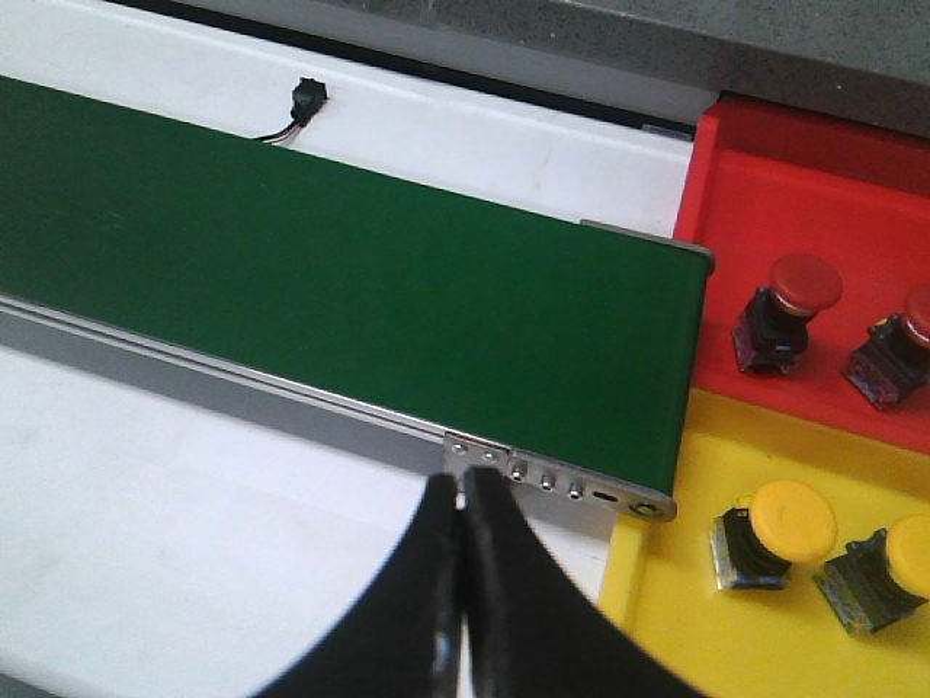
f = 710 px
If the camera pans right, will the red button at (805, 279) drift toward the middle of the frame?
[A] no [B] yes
[B] yes
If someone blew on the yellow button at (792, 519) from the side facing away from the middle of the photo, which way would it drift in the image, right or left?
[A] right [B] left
[B] left
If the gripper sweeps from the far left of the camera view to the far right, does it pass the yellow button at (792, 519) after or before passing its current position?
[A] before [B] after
[B] after
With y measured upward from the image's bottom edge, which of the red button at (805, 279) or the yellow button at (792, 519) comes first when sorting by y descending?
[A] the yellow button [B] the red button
[B] the red button
